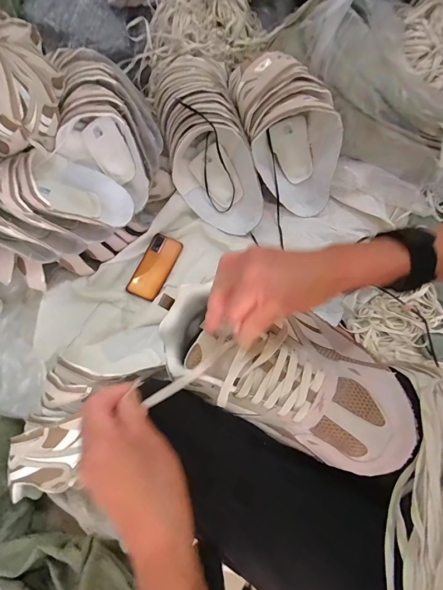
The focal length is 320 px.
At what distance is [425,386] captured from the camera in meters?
0.317

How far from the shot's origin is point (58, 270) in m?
0.732

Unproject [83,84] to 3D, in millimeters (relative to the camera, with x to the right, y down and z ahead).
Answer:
(-277, -422, 632)

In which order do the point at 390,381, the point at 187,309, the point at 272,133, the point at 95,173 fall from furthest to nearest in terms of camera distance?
the point at 272,133 → the point at 95,173 → the point at 187,309 → the point at 390,381

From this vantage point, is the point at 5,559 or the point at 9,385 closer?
the point at 5,559

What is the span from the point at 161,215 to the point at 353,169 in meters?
0.480

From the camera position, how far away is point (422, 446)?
29.3cm

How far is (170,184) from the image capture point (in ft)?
2.451

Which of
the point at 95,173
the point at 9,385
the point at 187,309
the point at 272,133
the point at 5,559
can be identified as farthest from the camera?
the point at 272,133

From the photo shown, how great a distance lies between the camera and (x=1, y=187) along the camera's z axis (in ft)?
1.878

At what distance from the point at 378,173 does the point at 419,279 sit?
624 millimetres

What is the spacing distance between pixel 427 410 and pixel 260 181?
607 millimetres

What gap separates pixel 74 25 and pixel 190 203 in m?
0.585

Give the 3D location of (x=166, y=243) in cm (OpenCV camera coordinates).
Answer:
(-13.7, -12.8, 77.9)

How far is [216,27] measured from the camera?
2.699 ft

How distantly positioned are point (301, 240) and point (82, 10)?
0.831 meters

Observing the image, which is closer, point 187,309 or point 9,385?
point 187,309

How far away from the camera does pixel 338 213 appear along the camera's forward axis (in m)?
0.784

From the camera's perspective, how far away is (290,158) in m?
0.767

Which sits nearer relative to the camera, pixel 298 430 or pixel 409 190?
pixel 298 430

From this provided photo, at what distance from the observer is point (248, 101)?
689 mm

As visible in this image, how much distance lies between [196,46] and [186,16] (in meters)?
0.078

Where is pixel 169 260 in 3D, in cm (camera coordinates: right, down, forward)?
(-12.7, -8.5, 76.8)
